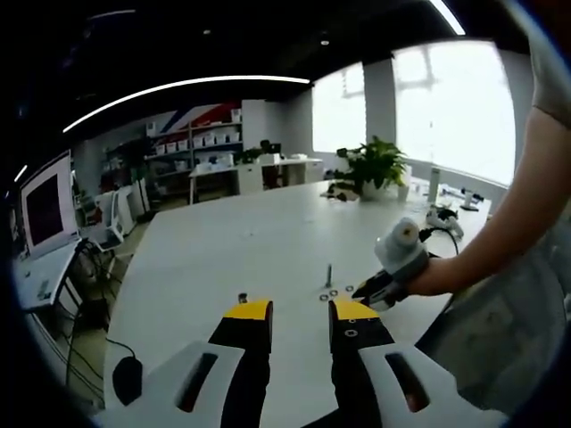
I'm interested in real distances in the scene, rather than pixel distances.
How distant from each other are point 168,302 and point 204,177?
4757mm

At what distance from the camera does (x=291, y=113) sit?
15.781 feet

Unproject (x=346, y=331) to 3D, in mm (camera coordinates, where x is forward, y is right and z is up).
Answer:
(77, 23, -54)

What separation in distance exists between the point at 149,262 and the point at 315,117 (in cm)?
435.2

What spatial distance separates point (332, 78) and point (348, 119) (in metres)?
1.12

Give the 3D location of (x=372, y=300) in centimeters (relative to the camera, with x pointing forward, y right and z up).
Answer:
(26.4, 11.7, -12.8)

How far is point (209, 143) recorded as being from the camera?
172.10 inches

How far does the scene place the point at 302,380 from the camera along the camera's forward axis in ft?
0.66

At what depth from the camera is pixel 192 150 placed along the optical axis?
418.5cm

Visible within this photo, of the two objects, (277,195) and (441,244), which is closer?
(441,244)

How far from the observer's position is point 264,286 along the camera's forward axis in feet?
1.33

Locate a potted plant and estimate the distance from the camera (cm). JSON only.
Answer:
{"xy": [373, 167], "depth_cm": 87.3}

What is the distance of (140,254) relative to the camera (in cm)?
50.0

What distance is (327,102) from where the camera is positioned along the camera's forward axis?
3450 millimetres

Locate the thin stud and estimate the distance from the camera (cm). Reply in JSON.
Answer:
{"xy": [328, 275], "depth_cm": 38.9}

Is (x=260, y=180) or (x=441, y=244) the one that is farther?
(x=260, y=180)

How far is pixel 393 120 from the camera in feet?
7.13

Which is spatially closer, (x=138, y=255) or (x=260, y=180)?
(x=138, y=255)

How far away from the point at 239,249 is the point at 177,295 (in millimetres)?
246
